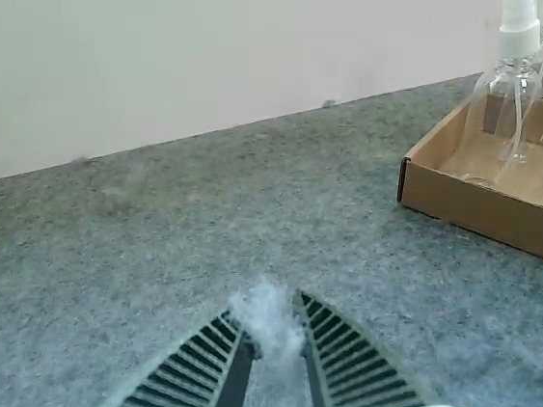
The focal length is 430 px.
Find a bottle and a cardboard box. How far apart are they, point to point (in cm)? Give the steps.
Bottle: pixel (505, 92), depth ≈ 28.1 cm
Cardboard box: pixel (518, 214), depth ≈ 27.5 cm
Gap across the image ≈ 7.9 cm
Depth gap = 28.1 - 27.5 = 0.6 cm
Total distance = √(gap across the image² + depth gap²) = √(7.9² + 0.6²) = 7.9 cm
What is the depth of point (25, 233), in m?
0.347
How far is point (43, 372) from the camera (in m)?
0.243
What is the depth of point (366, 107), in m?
0.478
